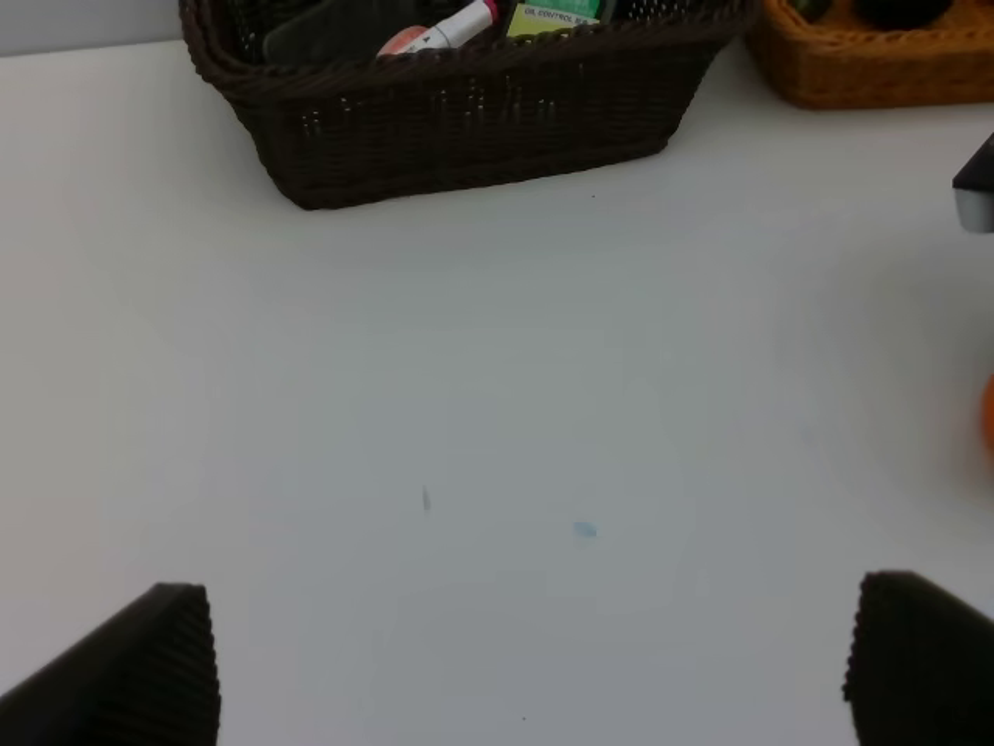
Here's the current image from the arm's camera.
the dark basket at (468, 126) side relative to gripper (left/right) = Left.
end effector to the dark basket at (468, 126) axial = 418 millimeters.
